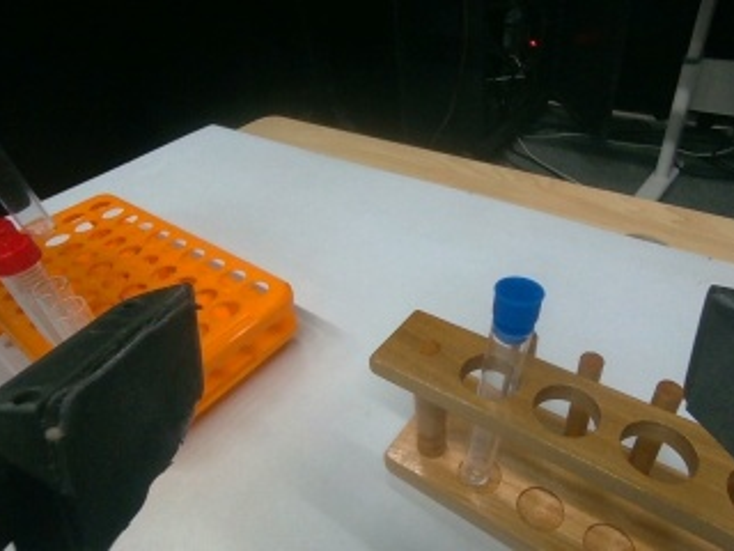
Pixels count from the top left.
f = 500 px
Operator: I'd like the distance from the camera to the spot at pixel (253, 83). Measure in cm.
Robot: I'd estimate 153.9 cm.
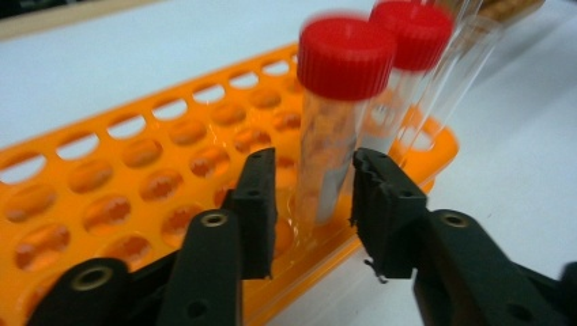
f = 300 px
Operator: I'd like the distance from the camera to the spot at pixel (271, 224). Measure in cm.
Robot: I'd estimate 8.0 cm.
